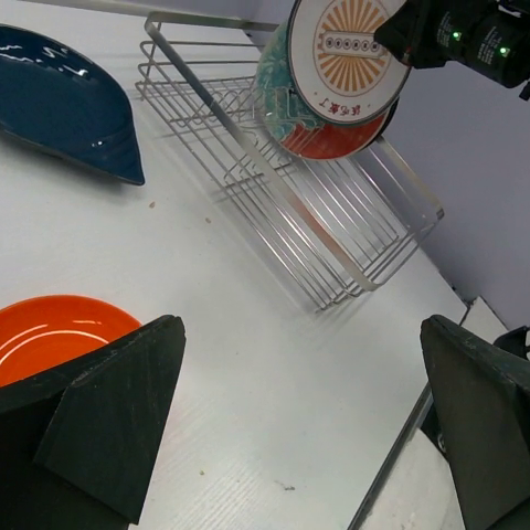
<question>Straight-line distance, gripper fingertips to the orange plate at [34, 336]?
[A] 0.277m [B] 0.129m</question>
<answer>[A]</answer>
